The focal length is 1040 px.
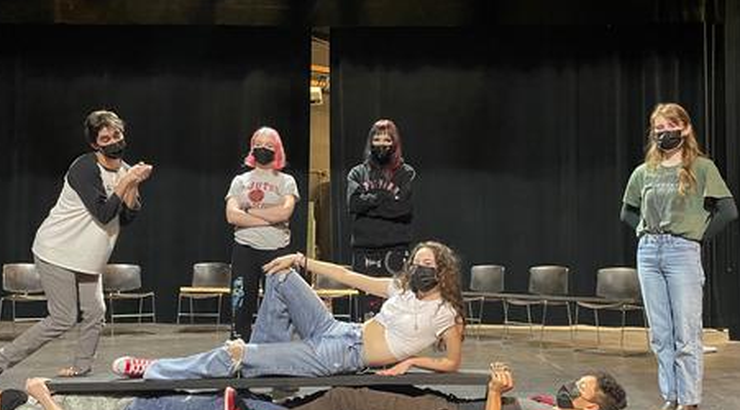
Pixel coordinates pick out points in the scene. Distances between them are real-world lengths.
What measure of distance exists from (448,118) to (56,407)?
25.6 ft

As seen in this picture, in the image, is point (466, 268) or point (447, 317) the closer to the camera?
point (447, 317)

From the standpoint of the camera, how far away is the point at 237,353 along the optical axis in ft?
13.8

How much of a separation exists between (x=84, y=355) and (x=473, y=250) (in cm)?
684

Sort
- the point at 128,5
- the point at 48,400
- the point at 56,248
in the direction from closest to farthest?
the point at 48,400 < the point at 56,248 < the point at 128,5

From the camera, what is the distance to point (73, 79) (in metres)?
11.7

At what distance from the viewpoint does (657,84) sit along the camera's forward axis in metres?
11.3

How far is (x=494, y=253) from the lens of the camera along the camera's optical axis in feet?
37.2

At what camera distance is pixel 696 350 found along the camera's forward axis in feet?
15.2

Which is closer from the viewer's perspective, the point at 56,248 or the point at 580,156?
the point at 56,248

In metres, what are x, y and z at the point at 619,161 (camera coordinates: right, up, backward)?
(2.73, 0.48, -11.29)

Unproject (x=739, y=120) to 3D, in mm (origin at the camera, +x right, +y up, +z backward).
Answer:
(3385, 774, -9424)

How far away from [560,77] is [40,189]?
5922 mm

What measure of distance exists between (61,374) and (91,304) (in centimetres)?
39

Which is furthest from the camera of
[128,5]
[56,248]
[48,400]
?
[128,5]

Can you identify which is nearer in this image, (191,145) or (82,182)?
(82,182)

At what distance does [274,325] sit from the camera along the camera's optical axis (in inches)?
179

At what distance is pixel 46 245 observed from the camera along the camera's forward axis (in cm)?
494

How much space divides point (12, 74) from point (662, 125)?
29.1 ft

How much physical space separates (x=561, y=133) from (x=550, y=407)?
24.6 feet

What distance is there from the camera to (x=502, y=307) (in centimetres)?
1134

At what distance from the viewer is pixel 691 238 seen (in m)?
4.69

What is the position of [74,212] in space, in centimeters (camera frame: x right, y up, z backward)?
(-141, -3, -497)
